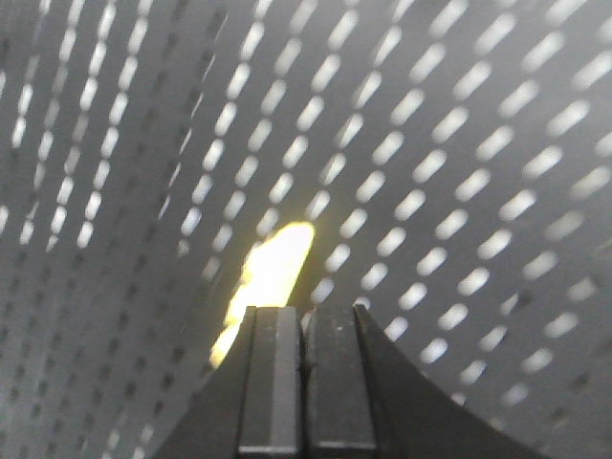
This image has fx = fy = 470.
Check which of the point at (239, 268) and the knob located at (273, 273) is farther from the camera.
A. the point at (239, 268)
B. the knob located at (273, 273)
A
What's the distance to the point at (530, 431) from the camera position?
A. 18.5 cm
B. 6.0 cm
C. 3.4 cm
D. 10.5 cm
A
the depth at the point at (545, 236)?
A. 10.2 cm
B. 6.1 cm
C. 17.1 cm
C
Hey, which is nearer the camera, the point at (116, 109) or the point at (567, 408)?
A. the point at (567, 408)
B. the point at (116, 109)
A
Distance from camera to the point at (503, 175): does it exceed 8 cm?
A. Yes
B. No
A
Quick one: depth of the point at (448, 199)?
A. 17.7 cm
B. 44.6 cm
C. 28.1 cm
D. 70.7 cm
A
